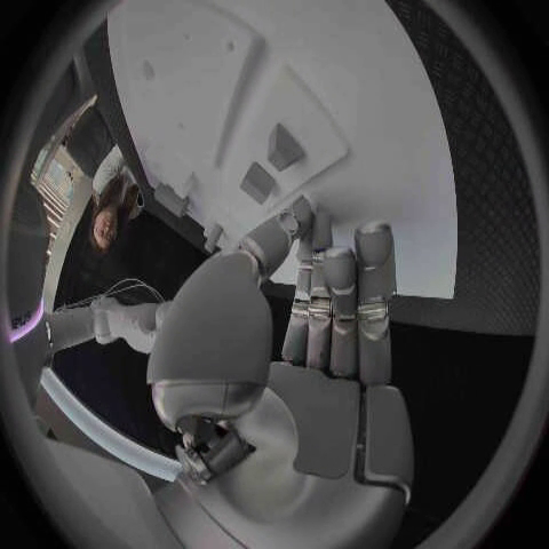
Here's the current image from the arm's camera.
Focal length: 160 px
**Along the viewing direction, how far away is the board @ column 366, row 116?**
Around 5.4 cm.

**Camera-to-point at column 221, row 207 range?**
Depth: 20.3 cm.

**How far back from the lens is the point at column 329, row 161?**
It's 7.9 cm away.

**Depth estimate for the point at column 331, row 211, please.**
That's 12.1 cm.

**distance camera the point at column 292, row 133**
Roughly 7.5 cm.

